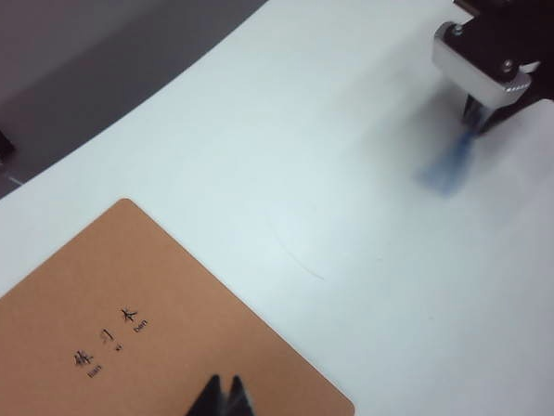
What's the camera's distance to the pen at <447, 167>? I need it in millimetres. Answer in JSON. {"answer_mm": 397}
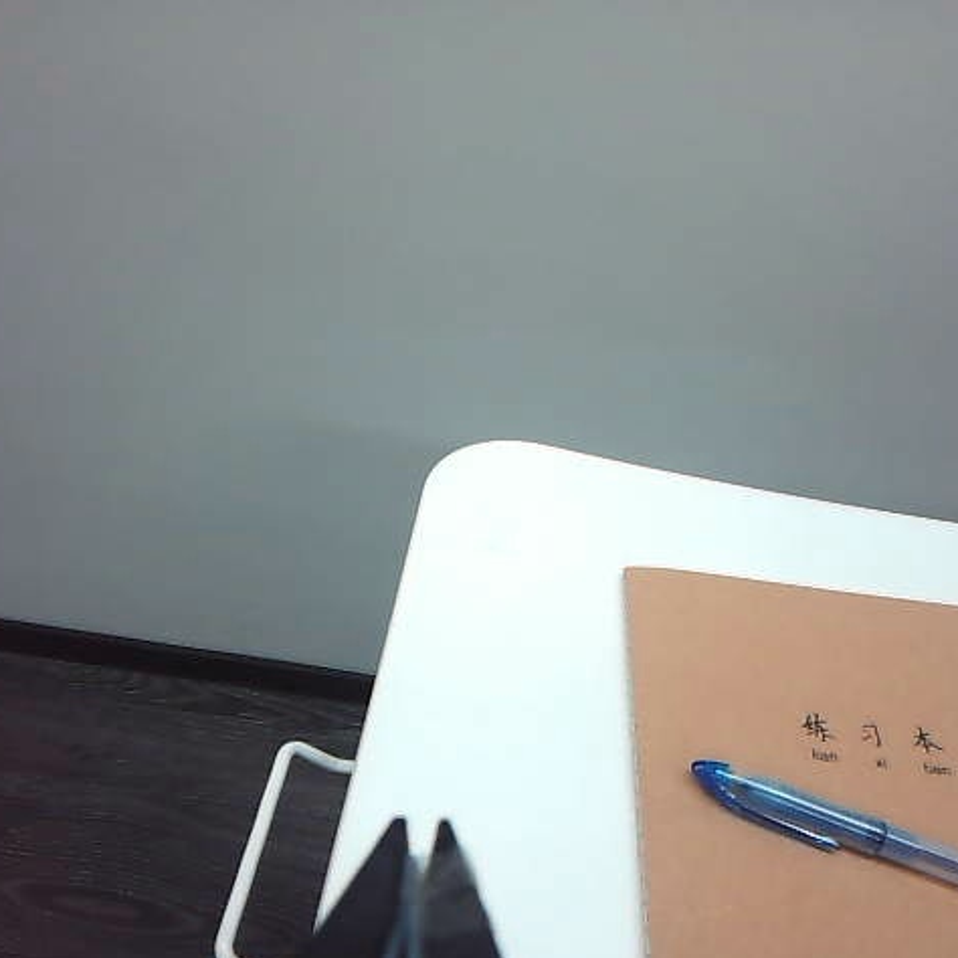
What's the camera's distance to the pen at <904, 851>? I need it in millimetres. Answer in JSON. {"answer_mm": 311}
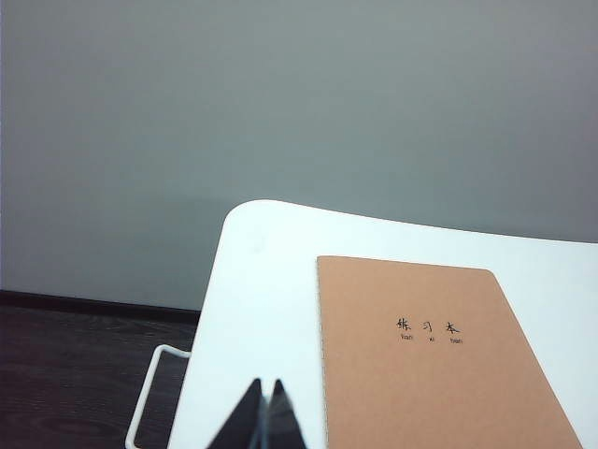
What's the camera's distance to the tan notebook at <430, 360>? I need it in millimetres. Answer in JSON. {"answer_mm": 339}
